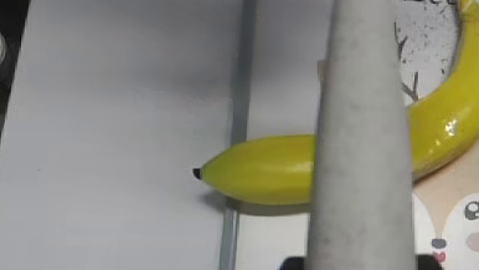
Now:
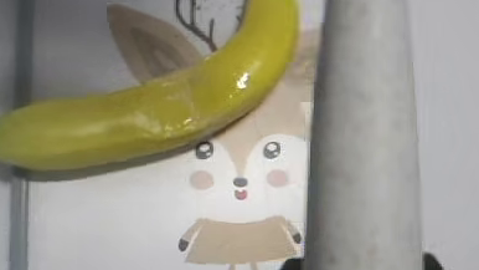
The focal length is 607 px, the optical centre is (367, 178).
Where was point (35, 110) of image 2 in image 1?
[252, 146]
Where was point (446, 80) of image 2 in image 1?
out of view
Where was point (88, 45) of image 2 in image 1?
[304, 87]
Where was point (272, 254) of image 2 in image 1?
out of view
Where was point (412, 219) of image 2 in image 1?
moved
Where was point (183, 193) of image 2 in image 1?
hidden
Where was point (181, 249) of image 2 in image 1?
out of view
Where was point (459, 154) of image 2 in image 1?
out of view
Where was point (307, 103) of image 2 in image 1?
out of view
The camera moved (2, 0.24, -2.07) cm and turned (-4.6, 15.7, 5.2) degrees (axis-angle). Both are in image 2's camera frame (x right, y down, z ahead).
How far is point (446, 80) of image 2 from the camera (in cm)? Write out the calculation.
Same point in image 1: out of view, so can't triangulate
Depth ≈ 40.0 cm
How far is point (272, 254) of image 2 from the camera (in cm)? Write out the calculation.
Same point in image 1: out of view, so can't triangulate
Depth ≈ 33.8 cm
